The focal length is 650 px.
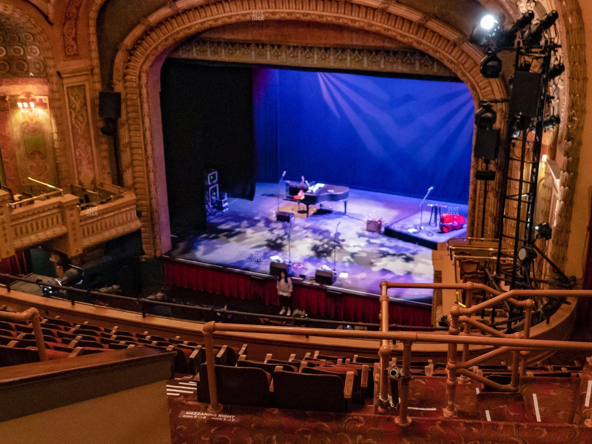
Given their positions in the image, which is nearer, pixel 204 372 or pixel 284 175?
pixel 204 372

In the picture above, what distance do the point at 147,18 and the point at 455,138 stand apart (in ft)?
24.2

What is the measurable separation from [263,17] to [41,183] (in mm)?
5419

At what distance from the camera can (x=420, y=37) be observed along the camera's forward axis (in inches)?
414

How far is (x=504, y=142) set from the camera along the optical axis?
10.2 meters

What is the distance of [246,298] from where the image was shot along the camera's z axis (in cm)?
1259

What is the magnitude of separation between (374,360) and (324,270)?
16.7 ft

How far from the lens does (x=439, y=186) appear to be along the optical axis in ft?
51.9

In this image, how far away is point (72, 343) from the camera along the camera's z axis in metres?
5.13

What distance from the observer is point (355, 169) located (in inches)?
666

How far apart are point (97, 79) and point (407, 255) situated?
23.1 feet

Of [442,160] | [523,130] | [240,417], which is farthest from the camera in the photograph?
[442,160]

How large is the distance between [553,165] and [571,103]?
1.17 meters

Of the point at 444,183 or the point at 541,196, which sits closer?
the point at 541,196

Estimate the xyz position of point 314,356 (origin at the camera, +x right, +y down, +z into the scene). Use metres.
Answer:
(0.18, 1.31, 6.34)

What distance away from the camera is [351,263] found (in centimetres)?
1255

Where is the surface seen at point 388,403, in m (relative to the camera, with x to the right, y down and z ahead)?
(0.52, 1.03, 3.64)

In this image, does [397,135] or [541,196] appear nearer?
[541,196]

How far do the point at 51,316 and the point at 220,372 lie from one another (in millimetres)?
4972

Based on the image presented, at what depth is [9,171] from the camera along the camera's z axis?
525 inches

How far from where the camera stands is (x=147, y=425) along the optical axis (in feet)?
9.36

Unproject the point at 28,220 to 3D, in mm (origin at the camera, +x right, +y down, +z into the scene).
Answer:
(-4493, -22, 11422)

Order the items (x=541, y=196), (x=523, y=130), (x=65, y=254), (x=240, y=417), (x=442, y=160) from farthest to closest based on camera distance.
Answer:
1. (x=442, y=160)
2. (x=65, y=254)
3. (x=541, y=196)
4. (x=523, y=130)
5. (x=240, y=417)
